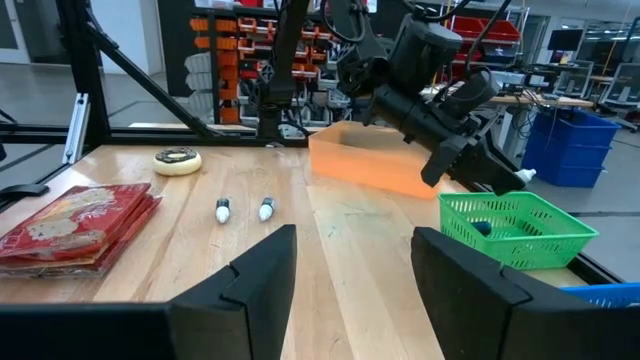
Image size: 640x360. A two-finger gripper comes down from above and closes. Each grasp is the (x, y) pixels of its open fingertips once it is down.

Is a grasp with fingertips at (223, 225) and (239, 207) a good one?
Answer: No

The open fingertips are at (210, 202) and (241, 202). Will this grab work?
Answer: No

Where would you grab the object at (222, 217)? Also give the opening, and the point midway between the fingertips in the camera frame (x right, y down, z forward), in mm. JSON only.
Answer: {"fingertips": [[209, 215], [236, 214]], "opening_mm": 37, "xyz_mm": [-141, 48, 461]}

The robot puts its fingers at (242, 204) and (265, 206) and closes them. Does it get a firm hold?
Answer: No

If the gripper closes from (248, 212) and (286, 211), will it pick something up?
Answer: Yes

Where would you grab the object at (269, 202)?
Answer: [[254, 212], [280, 214]]

